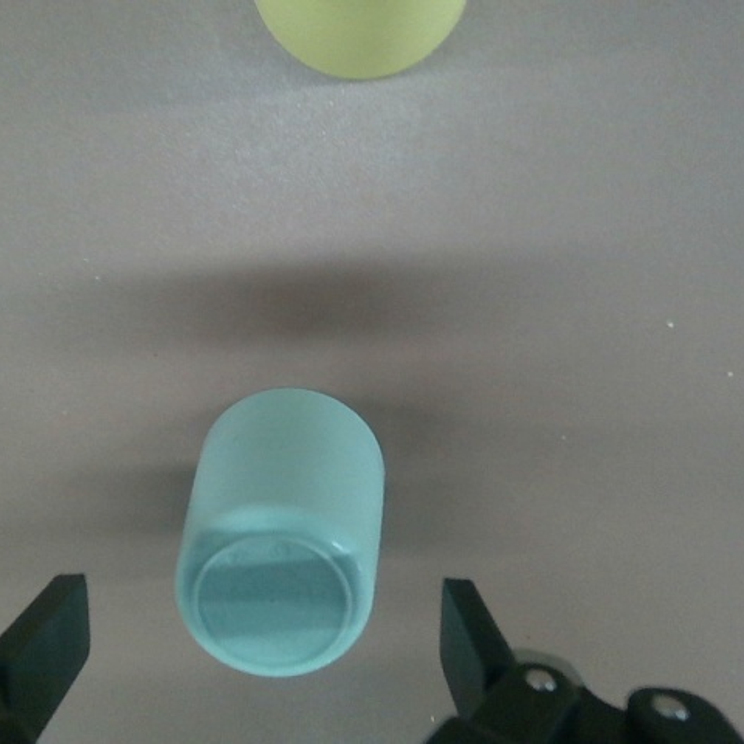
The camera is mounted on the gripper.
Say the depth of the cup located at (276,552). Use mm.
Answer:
163
